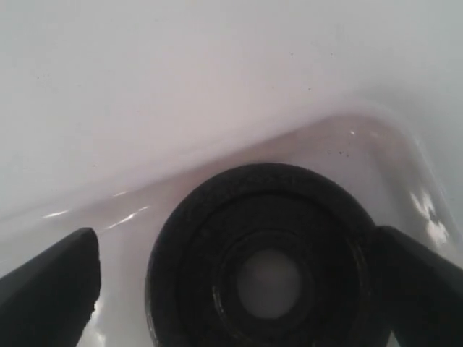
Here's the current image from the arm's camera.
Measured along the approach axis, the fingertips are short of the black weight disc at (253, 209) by 0.7 inches.
